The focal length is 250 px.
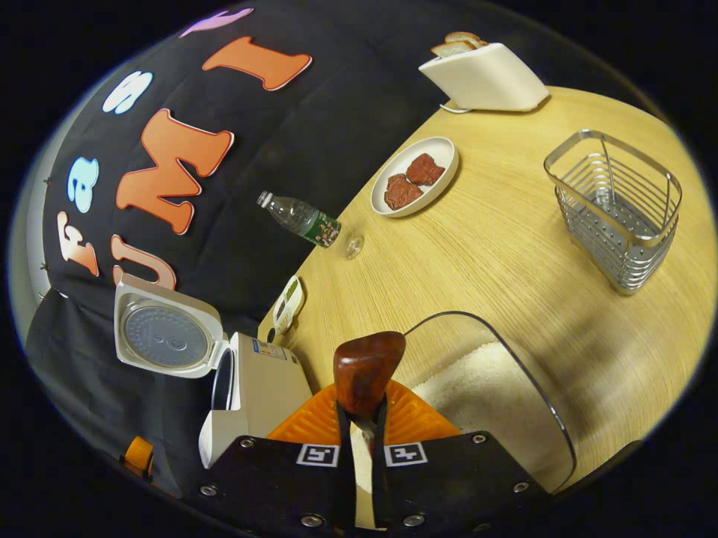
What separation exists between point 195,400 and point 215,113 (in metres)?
1.28

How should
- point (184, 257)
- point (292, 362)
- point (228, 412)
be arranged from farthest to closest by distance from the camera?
1. point (184, 257)
2. point (292, 362)
3. point (228, 412)

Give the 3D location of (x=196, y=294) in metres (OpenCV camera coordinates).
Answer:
(-0.567, 0.099, 0.693)

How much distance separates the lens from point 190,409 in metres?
0.74

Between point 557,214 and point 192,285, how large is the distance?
3.008ft

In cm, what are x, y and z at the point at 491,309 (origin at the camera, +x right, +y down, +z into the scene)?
(13.3, 4.6, 21.3)

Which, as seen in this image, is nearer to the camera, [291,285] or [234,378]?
[234,378]

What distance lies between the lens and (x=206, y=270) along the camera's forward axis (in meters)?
0.66

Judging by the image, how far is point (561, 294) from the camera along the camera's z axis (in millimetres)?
156

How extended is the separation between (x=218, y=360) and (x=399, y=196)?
1.704 feet

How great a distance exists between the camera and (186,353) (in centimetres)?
37.2

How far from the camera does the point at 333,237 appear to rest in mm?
433

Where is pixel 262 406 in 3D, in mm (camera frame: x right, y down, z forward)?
(-120, 192, 232)

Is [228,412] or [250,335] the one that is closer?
[228,412]

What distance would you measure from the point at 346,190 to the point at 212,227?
402mm

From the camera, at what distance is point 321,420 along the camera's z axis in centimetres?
8.8

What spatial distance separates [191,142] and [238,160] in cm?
15.2

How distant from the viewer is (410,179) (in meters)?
0.41

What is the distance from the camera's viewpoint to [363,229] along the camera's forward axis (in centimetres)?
50.8

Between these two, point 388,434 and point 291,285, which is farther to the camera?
point 291,285

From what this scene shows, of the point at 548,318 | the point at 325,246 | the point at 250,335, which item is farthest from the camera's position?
the point at 250,335

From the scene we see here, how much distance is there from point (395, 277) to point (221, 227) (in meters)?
0.53

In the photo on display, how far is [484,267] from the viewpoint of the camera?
24.1 centimetres
